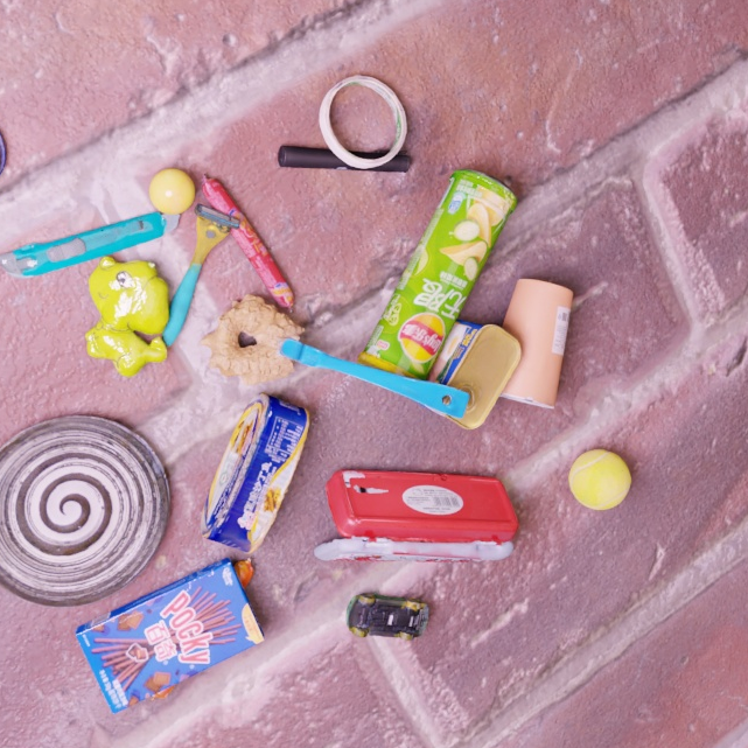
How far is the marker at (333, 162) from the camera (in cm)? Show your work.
Edge pixels: (277, 156), (411, 161)
Actual span parallel to the image plane ≈ 12.8 cm
Span in pixels = √((411 - 277)² + (161 - 156)²) = 134 px
Focal length ≈ 1070 px
Distance from the camera = focal length × actual span / span in pixels = 1070 × 12.8 / 134 = 102.2 cm
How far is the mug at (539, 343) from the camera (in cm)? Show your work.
Edge pixels: (545, 280), (524, 403)
Actual span parallel to the image plane ≈ 12.8 cm
Span in pixels = √((545 - 524)² + (403 - 280)²) = 125 px
Distance from the camera = focal length × actual span / span in pixels = 1070 × 12.8 / 125 = 109.6 cm
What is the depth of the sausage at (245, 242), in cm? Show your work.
Edge pixels: (205, 177), (293, 306)
Actual span parallel to the image plane ≈ 14.5 cm
Span in pixels = √((293 - 205)² + (306 - 177)²) = 156 px
Distance from the camera = focal length × actual span / span in pixels = 1070 × 14.5 / 156 = 99.5 cm
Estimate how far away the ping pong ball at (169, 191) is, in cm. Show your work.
Edge pixels: (148, 191), (196, 191)
Actual span parallel to the image plane ≈ 4.2 cm
Span in pixels = 196 - 148 = 48 px
Distance from the camera = focal length × actual span / span in pixels = 1070 × 4.2 / 48 = 93.6 cm
